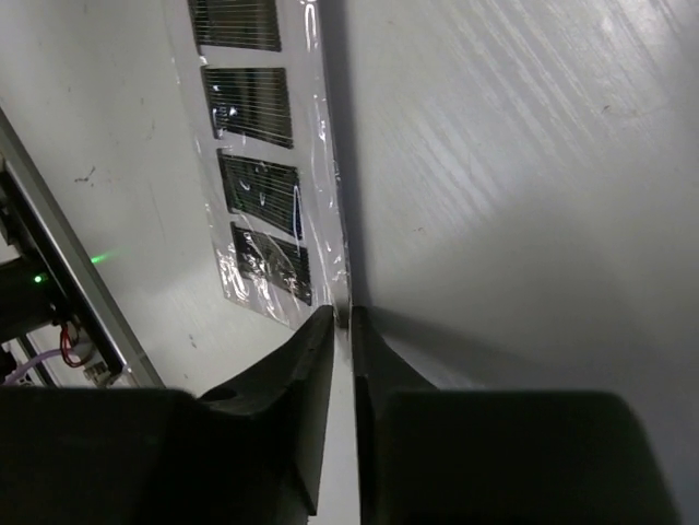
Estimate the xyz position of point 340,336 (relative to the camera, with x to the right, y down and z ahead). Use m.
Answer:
(-0.007, 0.028, 0.157)

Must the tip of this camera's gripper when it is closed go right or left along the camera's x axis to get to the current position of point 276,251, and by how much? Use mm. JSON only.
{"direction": "left", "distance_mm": 25}

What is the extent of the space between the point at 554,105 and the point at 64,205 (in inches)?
13.11

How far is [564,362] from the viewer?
10.6 cm

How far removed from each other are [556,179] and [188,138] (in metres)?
0.144

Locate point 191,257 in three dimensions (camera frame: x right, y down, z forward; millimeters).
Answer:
(-82, -1, 210)

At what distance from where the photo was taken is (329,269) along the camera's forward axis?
0.145 m

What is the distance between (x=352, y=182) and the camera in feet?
0.419

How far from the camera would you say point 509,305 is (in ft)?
0.361

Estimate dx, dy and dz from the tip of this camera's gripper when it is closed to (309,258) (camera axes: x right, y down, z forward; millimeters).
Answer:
(-11, -19, 1)

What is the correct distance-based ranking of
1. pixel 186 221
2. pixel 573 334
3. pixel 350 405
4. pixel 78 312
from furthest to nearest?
1. pixel 78 312
2. pixel 186 221
3. pixel 350 405
4. pixel 573 334

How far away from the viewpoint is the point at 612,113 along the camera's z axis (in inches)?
3.22

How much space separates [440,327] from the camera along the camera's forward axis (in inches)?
5.01

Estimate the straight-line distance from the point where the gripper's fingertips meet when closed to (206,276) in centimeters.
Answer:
9.0

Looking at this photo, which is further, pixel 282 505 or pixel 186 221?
pixel 186 221

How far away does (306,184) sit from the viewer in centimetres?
13.7

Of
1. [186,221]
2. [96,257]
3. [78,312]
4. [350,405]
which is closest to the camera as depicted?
[350,405]

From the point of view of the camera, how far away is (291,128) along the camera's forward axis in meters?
0.133

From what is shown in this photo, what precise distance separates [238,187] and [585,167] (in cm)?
11.9

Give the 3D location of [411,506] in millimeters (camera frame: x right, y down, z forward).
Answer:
(4, 17, 29)

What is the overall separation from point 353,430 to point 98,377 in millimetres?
295

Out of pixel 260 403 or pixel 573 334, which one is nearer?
pixel 260 403

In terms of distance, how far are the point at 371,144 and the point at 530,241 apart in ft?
0.162

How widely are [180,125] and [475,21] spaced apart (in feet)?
0.426

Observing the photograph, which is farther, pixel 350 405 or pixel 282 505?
pixel 350 405

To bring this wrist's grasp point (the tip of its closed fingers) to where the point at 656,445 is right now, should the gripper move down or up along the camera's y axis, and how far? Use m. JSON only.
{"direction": "down", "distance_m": 0.024}

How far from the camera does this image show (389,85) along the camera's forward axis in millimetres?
110
